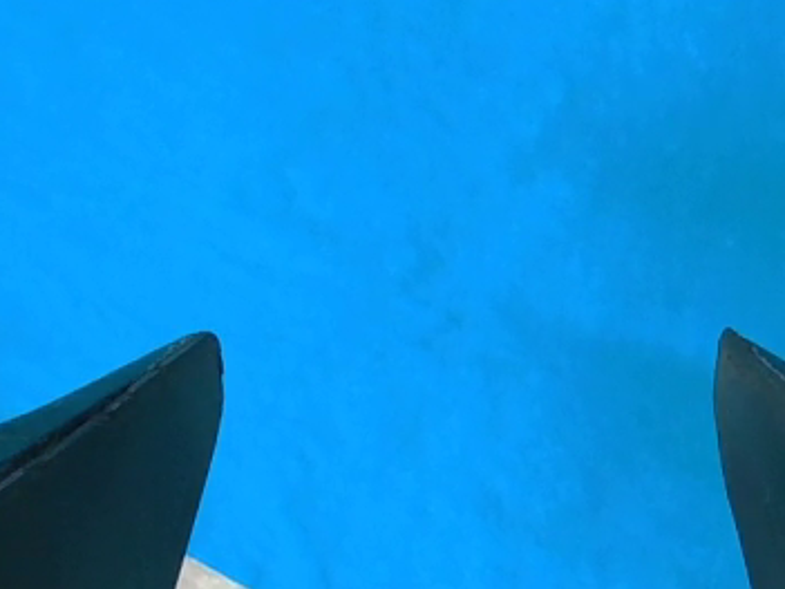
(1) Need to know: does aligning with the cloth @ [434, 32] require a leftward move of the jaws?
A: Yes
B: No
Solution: A
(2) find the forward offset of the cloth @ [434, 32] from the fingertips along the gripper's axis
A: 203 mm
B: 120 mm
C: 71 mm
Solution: B
